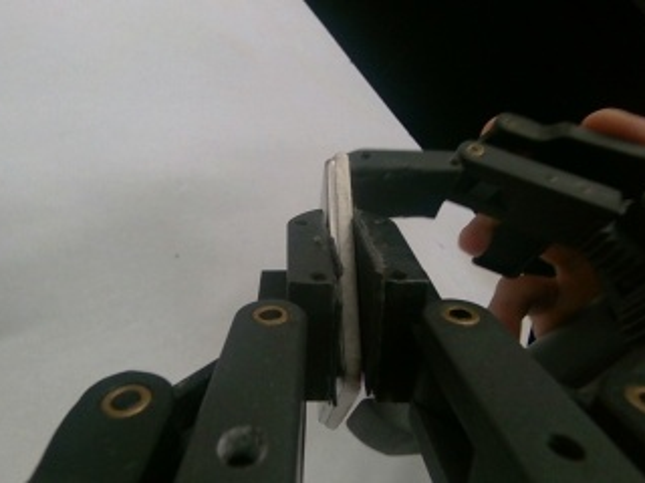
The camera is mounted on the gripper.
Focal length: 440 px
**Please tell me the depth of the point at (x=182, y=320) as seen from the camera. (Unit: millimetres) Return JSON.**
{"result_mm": 178}

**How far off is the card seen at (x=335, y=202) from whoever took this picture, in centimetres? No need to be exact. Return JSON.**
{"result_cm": 11}

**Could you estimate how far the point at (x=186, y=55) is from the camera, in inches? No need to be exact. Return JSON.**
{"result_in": 12}

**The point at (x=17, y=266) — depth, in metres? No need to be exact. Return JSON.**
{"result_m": 0.14}

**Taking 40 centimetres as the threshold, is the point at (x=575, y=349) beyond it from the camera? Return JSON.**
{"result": false}

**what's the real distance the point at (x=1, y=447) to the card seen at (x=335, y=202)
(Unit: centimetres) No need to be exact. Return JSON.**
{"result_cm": 11}

